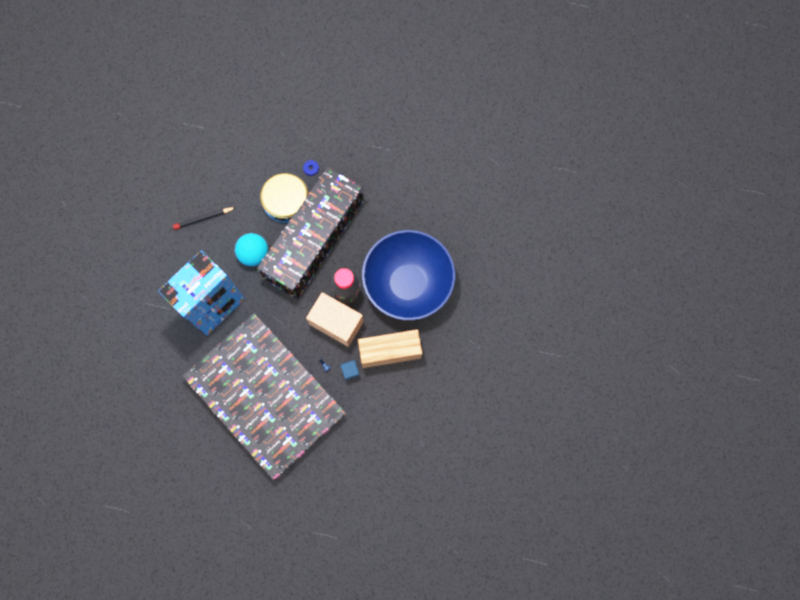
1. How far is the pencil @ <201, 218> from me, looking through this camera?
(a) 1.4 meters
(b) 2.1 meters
a
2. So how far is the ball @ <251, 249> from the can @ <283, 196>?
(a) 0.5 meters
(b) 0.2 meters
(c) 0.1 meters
c
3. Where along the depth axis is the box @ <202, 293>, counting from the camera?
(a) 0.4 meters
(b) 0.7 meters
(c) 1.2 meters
c
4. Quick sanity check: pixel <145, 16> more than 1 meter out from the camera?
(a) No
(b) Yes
b
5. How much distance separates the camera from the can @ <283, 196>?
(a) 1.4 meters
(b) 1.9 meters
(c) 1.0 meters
a
